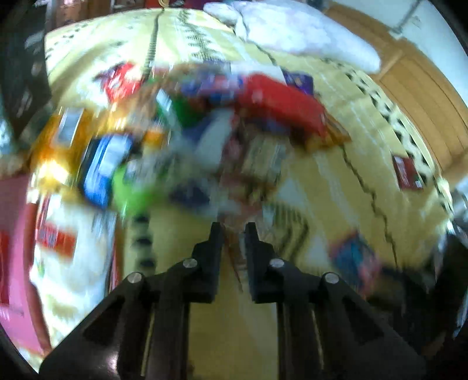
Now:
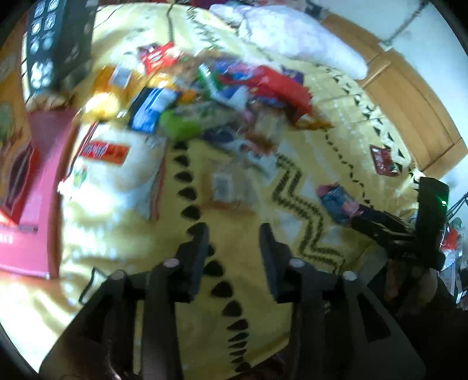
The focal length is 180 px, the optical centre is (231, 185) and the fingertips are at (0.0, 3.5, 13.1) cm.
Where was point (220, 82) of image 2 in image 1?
[190, 112]
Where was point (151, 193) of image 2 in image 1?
[106, 292]
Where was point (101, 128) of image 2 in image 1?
[55, 202]
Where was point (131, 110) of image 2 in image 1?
[81, 173]
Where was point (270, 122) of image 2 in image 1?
[267, 153]
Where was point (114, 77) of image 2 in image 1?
[61, 129]
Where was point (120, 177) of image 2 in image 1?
[71, 277]
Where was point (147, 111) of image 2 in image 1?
[95, 175]
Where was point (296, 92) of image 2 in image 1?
[302, 108]
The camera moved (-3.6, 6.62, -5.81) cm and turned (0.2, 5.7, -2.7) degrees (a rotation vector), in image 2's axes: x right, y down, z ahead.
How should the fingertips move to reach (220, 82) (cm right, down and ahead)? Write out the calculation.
Match in image 1: (190, 112)
Lens distortion: large, but it mostly cancels out here
Without the rotation = (190, 112) rotated by (-0.2, -5.7, 2.7) degrees = (174, 108)
Shift in x = 174 − 220 = -46 px
Pixels from centre = 174 − 231 = -57 px
Depth = (focal length × move right − pixels from centre × move ahead) / shift = (180 × (-3.6) − (-57) × (-5.81)) / (-46) = (-648 − 331.17) / (-46) = -979.17 / (-46) = 21.3 cm
Right of the camera ≈ -1.5 cm
Down from the camera ≈ -13.9 cm
Offset = (right, down, depth) − fingertips = (-1.5, -13.9, 21.3) − (0.0, 3.5, 13.1) = (-1.5, -17.4, 8.2) cm
Between the fingers? no
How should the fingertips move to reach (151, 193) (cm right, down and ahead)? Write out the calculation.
Match in image 1: (106, 292)
Lens distortion: too large to triangulate
Depth by eye ≈ 13.8 cm
Right of the camera ≈ -6.6 cm
Down from the camera ≈ 0.7 cm
Offset = (right, down, depth) − fingertips = (-6.6, 0.7, 13.8) − (0.0, 3.5, 13.1) = (-6.6, -2.8, 0.7) cm
Between the fingers? no
